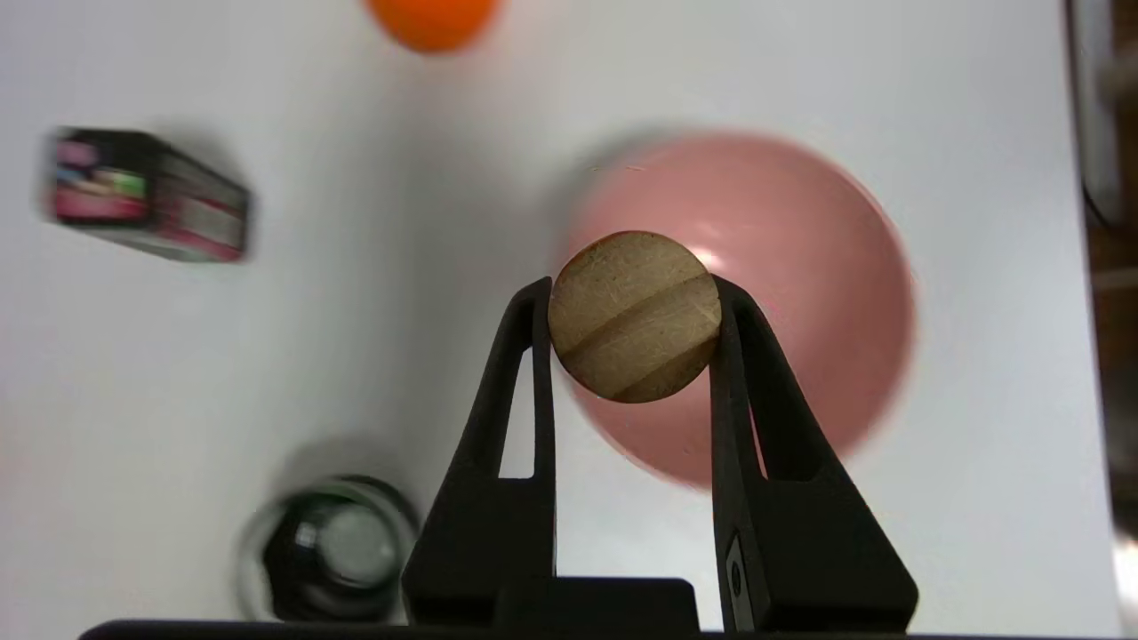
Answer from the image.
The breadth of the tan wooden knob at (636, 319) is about 3.1 cm.
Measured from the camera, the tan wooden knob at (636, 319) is 10.5 cm away.
